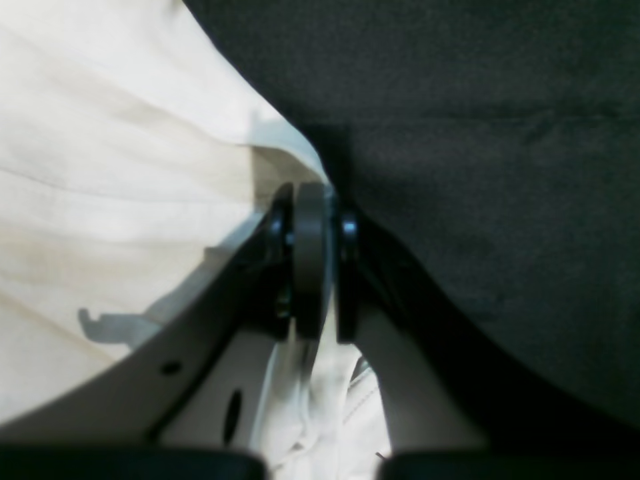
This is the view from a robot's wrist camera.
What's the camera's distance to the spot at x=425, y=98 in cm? 14.0
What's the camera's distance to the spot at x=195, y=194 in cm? 14.4
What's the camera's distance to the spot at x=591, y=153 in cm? 15.5
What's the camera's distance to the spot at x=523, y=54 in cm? 13.8
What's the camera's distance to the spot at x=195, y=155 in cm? 13.8
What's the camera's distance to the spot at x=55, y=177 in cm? 13.5
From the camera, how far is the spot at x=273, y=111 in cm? 13.4
